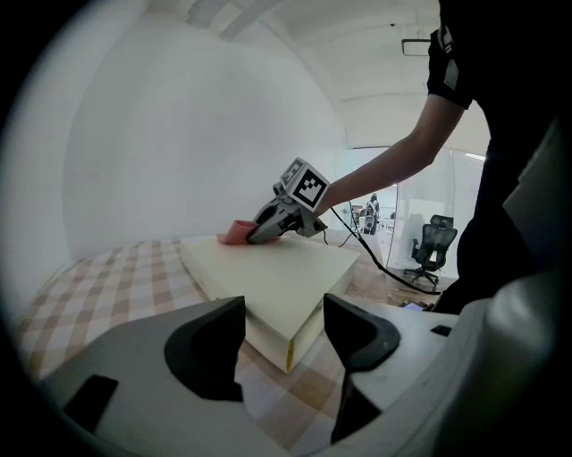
Okay, the surface at (400, 208) versus the surface at (246, 160): which one's closer to the camera? Reply in plain English. Closer: the surface at (246, 160)
does the surface at (235, 160) sit further than 79 cm away from the lens Nope
depth from camera for the surface at (197, 162)
Answer in centimeters. Reply in plain English. That's 47.6 cm.
How much extra depth does the surface at (217, 184) have over the surface at (278, 294) in centimeters? Reply in plain English. 45.6 cm more distance.
I want to know how far the surface at (402, 196) is from the camera. Answer in centimeters. Reply in plain English. It's roughly 208.2 cm from the lens.
